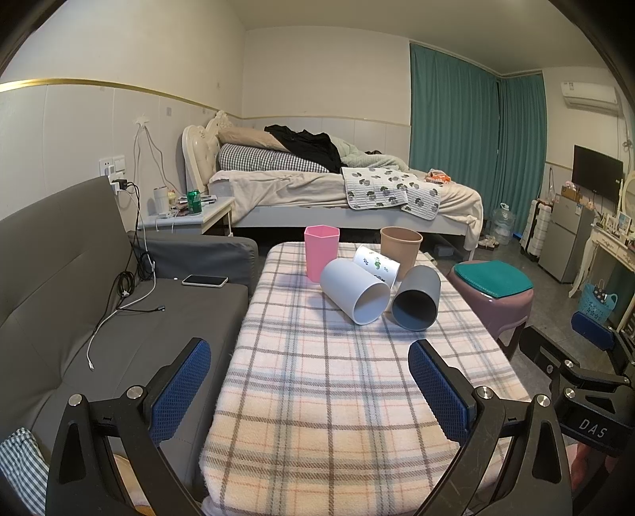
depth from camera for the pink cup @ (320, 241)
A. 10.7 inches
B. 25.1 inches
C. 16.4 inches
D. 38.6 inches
C. 16.4 inches
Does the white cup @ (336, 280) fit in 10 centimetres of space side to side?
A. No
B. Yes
B. Yes
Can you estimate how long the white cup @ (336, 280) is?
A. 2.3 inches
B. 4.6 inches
B. 4.6 inches
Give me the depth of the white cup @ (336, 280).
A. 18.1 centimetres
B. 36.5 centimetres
B. 36.5 centimetres
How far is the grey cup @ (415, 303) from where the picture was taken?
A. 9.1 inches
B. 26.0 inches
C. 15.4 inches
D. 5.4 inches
C. 15.4 inches
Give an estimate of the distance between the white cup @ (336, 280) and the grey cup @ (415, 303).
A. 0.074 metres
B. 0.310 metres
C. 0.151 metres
C. 0.151 metres
